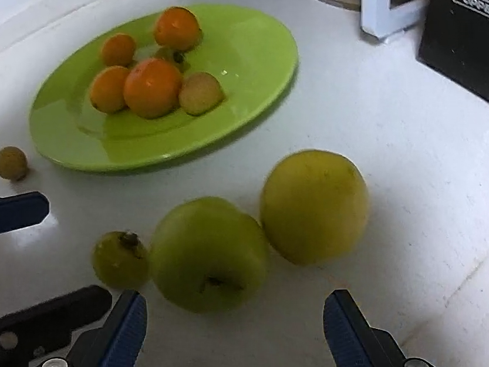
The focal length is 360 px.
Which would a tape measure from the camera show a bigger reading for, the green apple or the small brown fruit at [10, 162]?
the small brown fruit
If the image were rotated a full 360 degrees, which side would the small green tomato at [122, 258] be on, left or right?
left
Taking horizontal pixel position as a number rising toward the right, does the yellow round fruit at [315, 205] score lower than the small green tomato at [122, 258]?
no
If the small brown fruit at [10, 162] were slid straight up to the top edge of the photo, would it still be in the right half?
no
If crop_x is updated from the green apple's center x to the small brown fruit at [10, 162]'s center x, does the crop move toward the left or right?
left
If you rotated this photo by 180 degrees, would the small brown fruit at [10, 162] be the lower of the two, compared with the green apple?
yes
